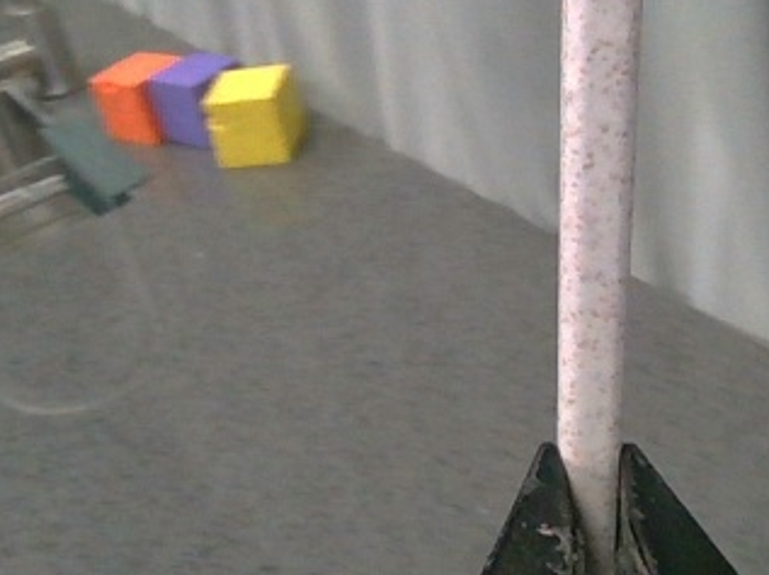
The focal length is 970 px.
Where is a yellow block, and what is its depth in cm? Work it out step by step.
Location: (253, 110)
Edge pixels: (243, 69), (267, 164)
Apparent size = √((267 − 243)² + (164 − 69)²) = 98 px
True size ≈ 7.9 cm
Depth = focal length × true size / apparent size = 970 × 7.9 / 98 = 78.2 cm
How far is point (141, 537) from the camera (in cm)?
47.5
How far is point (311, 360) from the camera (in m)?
0.575
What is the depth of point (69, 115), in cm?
90.1
